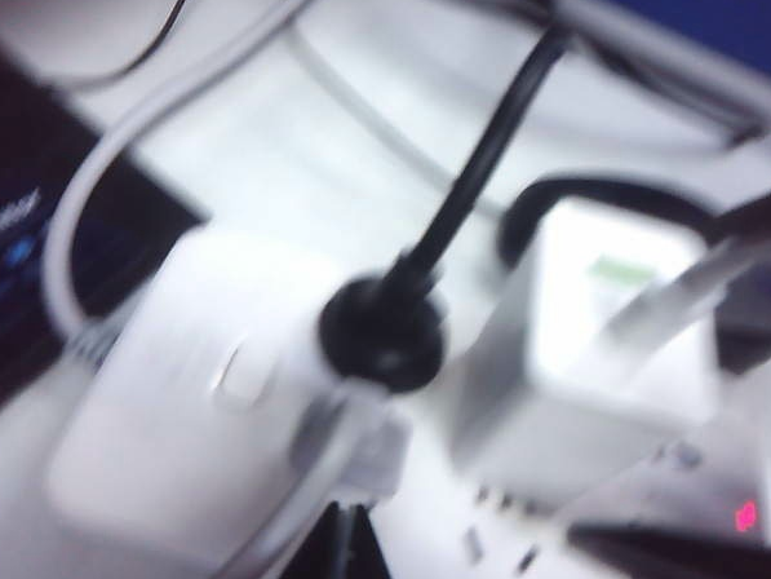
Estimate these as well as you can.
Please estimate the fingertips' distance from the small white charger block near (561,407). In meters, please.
about 0.040 meters
